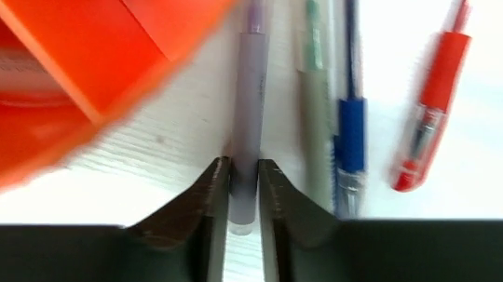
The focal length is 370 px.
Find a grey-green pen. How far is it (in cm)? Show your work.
Location: (317, 128)
Edge pixels: (302, 106), (329, 104)
Apparent size = √((329 − 302)² + (106 − 104)²) = 27 px
Physical size ≈ 1.1 cm
Distance from the camera = focal length × physical size ÷ apparent size = 370 × 1.1 ÷ 27 = 15.1 cm
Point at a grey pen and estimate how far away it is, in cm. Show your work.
Location: (252, 56)
Edge pixels: (236, 98), (262, 100)
Apparent size = √((262 − 236)² + (100 − 98)²) = 26 px
Physical size ≈ 1.0 cm
Distance from the camera = focal length × physical size ÷ apparent size = 370 × 1.0 ÷ 26 = 14.2 cm
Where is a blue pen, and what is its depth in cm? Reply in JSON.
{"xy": [350, 149], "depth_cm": 14.5}
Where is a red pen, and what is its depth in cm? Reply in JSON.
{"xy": [416, 152], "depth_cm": 14.9}
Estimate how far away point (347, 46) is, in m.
0.140
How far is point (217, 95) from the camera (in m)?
0.143
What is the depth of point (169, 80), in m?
0.141
